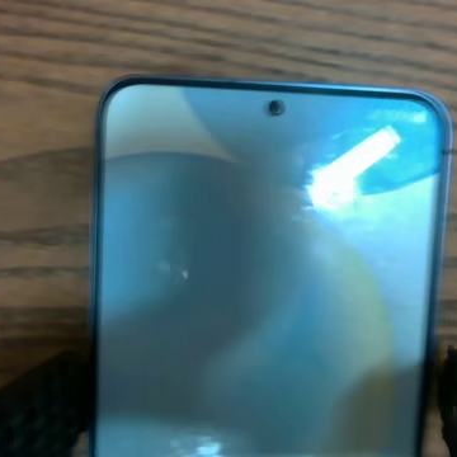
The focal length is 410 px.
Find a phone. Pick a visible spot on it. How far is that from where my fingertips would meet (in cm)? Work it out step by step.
Where the fingertips would meet: at (248, 375), depth ≈ 9.5 cm
Phone: at (272, 183), depth ≈ 8.6 cm
Ahead = object depth - fingertip depth = 8.6 - 9.5 = -0.9 cm
Right of the fingertips ≈ 0.5 cm
Down from the fingertips ≈ -4.3 cm
Distance = sqrt(ahead^2 + right^2 + down^2) = sqrt((-0.9)^2 + 0.5^2 + (-4.3)^2) = 4.4 cm
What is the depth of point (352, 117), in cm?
8.6
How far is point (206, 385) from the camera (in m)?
0.089
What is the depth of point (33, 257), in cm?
9.6
